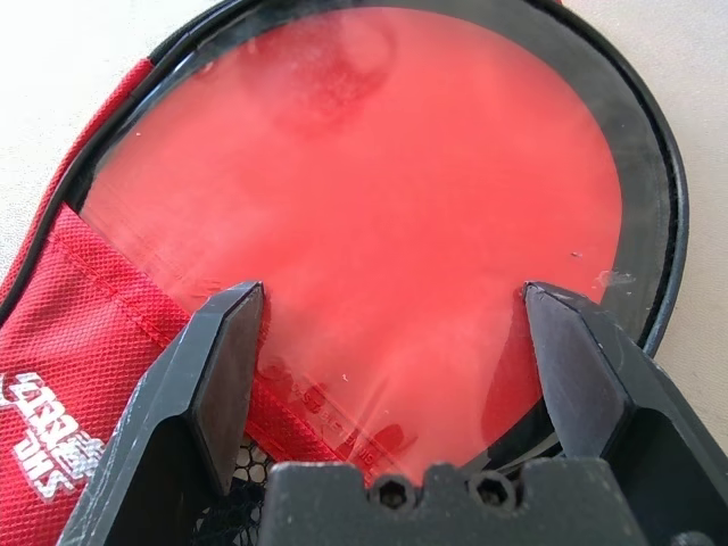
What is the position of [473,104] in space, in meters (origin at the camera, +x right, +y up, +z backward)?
(0.040, 0.058, -0.156)

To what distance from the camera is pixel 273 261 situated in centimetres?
13.6

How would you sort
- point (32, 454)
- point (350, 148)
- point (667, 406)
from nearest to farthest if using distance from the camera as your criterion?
point (667, 406), point (32, 454), point (350, 148)

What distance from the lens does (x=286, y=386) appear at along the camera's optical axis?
0.124m

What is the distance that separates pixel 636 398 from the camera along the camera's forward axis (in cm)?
7.6

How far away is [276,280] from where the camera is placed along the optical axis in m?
0.134

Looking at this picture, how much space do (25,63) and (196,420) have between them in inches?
7.43

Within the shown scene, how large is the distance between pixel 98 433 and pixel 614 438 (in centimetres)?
11.3

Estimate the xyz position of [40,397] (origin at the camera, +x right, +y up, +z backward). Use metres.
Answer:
(-0.081, -0.032, -0.113)

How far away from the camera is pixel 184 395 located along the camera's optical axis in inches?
3.03

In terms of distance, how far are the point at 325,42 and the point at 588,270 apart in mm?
121

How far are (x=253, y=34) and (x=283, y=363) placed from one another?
0.123m

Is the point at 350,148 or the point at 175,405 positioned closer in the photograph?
the point at 175,405

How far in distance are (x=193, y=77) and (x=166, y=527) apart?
146mm

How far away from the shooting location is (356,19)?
168mm

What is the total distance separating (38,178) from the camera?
16.2 centimetres

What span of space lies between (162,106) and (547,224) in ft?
0.449

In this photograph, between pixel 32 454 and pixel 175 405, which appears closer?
pixel 175 405

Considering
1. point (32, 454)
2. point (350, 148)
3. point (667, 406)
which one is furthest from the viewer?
point (350, 148)

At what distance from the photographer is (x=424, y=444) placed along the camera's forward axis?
0.118 meters

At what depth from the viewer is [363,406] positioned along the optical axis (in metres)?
0.122

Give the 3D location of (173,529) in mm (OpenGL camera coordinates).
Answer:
(-31, -43, -74)

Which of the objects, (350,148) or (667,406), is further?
(350,148)
